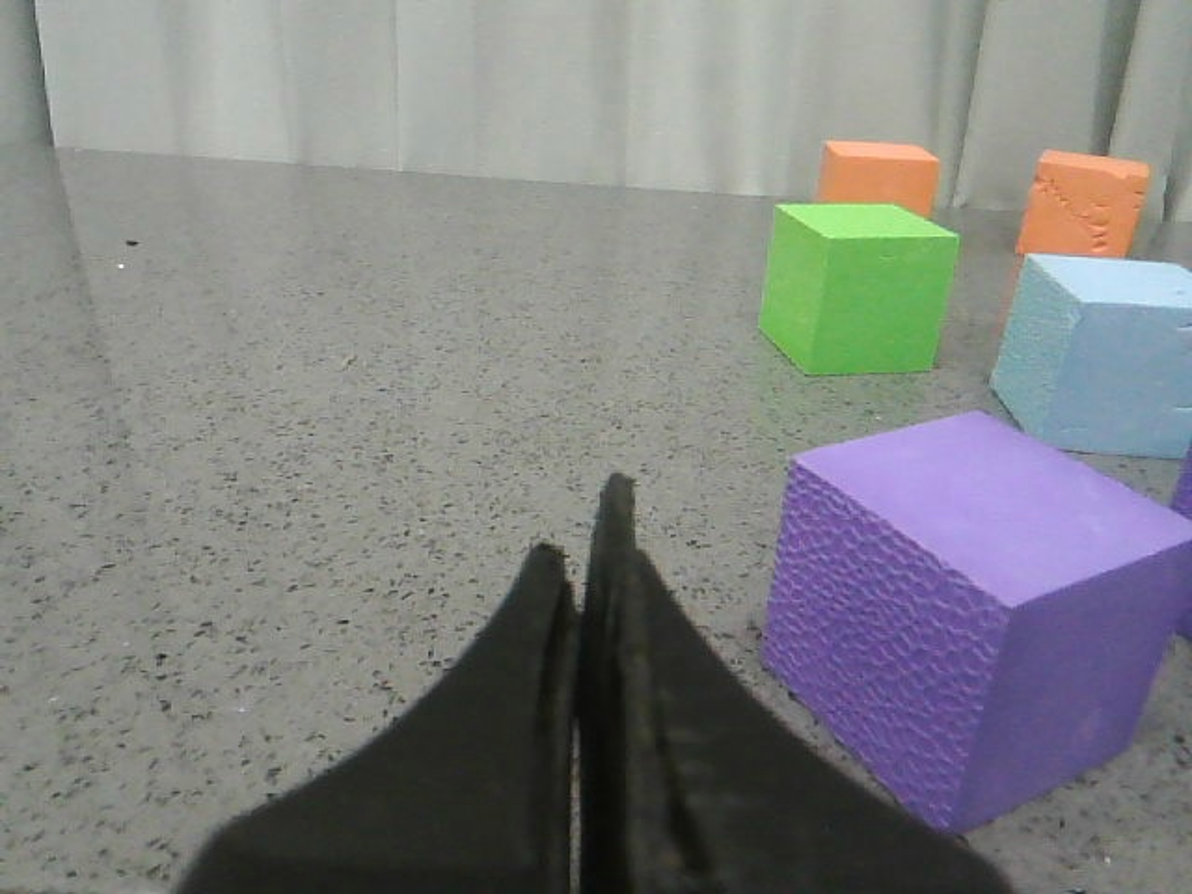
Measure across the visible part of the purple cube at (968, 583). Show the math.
True size ≈ 8.3 cm
Endpoints: (872, 770), (1042, 443)
Apparent size = sqrt((1042 - 872)^2 + (770 - 443)^2) = 369 px
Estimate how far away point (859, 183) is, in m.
0.565
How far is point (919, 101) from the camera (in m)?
0.696
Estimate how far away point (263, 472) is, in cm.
30.2
